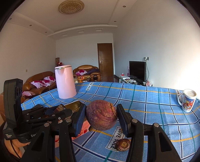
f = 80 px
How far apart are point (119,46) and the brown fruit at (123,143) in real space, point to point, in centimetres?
Just about 380.6 cm.
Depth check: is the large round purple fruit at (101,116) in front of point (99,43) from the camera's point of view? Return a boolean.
True
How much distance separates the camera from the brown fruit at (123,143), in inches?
It's 5.8 in away.
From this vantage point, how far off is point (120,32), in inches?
I'd say 108.5 in.
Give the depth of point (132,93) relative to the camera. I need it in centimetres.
Somewhere near 41.8 cm.
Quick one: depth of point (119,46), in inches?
It's roughly 128.4 in from the lens.
